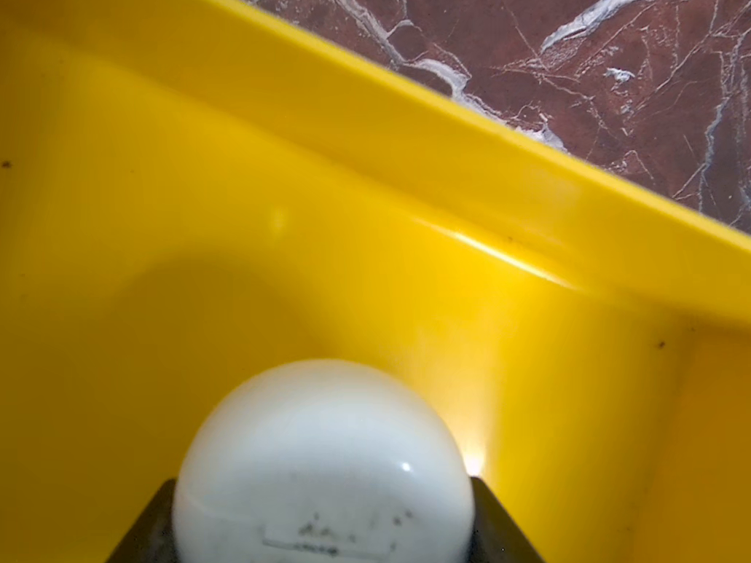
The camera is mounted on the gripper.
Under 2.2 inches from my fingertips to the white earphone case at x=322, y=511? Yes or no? yes
